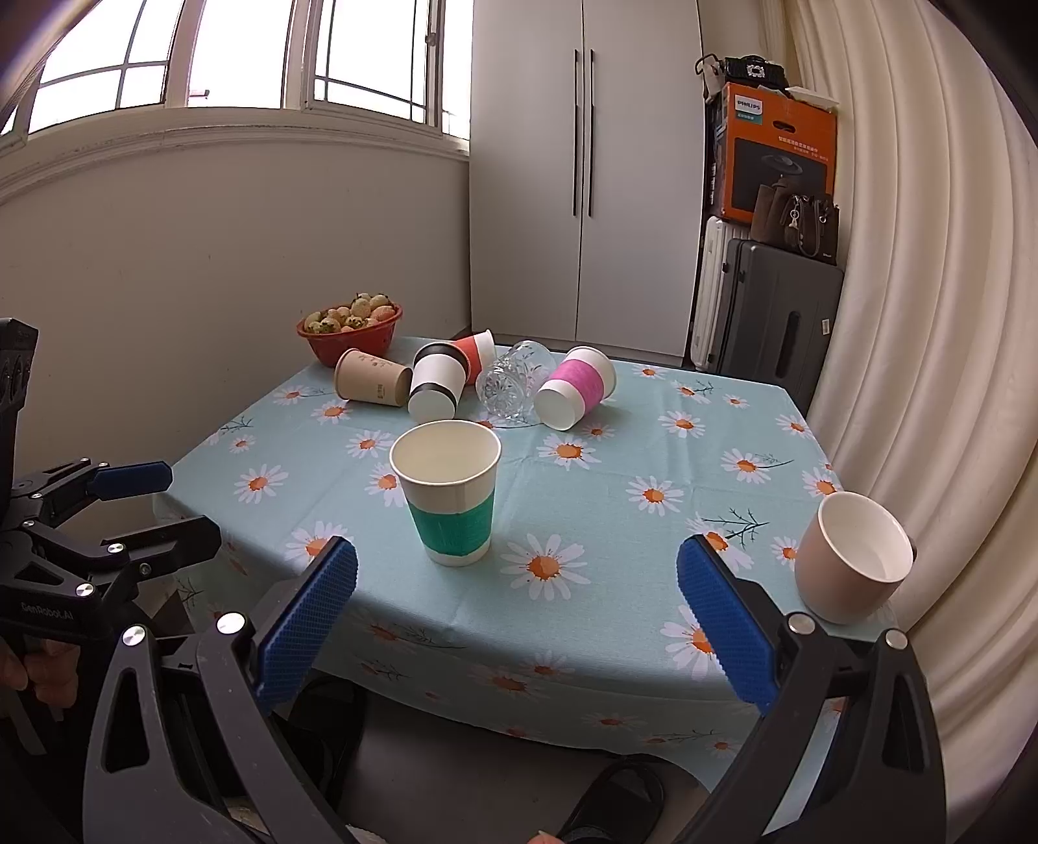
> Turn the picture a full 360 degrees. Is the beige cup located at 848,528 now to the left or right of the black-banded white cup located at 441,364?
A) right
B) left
A
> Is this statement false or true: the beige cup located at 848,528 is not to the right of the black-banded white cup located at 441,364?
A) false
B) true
A
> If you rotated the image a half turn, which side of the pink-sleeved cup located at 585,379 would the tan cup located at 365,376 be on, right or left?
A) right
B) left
A
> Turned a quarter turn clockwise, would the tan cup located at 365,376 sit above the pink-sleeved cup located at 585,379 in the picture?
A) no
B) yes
B
